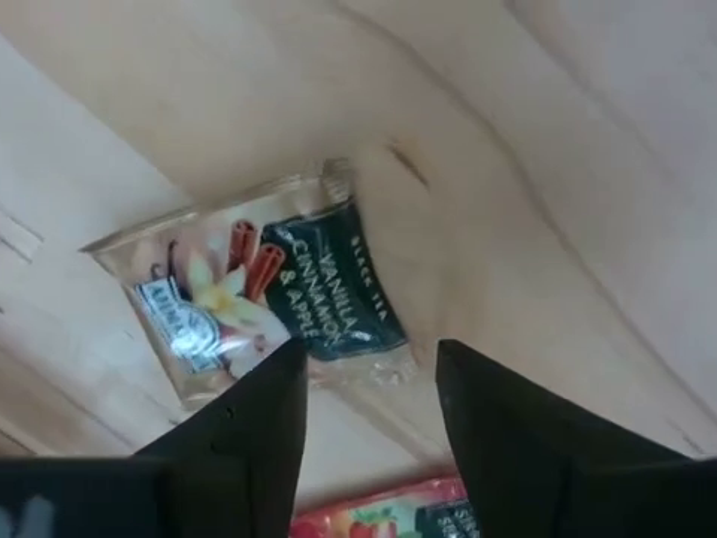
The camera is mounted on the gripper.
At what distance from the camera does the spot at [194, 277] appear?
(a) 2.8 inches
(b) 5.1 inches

(b)

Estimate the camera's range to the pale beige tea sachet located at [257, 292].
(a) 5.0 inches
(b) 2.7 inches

(a)

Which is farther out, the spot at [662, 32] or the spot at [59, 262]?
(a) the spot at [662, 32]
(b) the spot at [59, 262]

(b)

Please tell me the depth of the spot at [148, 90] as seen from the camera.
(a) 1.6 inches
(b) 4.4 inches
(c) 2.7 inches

(b)

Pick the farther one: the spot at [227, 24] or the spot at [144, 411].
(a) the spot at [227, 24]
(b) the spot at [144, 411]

(b)

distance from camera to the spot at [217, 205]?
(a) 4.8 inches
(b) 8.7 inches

(a)

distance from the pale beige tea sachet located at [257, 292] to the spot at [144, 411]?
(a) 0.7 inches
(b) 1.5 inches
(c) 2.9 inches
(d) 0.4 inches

(c)

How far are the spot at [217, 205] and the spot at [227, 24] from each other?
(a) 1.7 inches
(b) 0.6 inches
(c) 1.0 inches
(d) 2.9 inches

(a)

